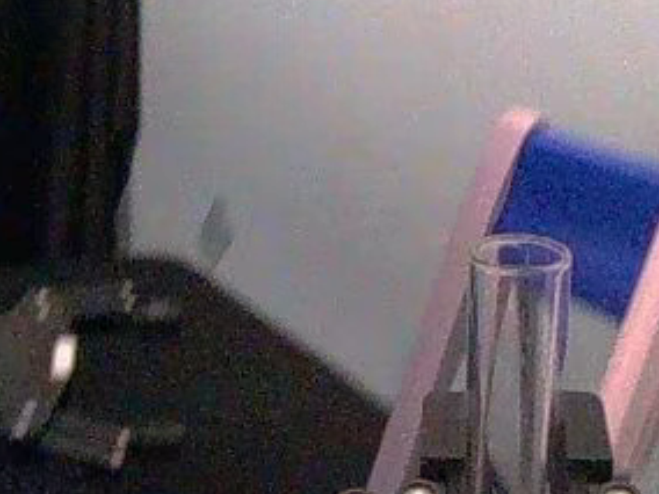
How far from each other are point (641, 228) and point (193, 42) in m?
0.673

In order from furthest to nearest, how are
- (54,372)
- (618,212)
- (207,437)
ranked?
(207,437), (54,372), (618,212)

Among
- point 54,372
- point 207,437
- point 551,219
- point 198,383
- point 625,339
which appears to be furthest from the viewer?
point 198,383

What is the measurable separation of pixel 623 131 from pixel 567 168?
12.6 centimetres

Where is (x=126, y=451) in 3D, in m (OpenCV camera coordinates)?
(-0.089, 0.091, 0.446)

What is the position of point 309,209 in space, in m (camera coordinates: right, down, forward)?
(-0.015, -0.033, 0.805)

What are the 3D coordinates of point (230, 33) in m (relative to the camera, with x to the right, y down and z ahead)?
(-0.094, -0.207, 0.887)

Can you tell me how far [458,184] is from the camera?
0.642m

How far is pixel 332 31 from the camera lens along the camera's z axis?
2.451 feet

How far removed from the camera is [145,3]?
1.047 meters

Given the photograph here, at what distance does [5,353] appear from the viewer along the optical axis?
17.99 inches

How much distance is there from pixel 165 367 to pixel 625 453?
0.493 meters

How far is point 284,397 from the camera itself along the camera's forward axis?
735 mm

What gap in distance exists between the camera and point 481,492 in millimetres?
145

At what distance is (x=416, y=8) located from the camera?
2.153 feet

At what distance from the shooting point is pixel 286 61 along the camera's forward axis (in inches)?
32.00

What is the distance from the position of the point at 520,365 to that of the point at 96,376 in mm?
646

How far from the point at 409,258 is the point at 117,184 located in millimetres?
526

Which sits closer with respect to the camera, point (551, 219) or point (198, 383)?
point (551, 219)

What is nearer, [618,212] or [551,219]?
[618,212]

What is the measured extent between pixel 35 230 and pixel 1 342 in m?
0.679

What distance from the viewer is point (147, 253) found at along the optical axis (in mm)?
1106
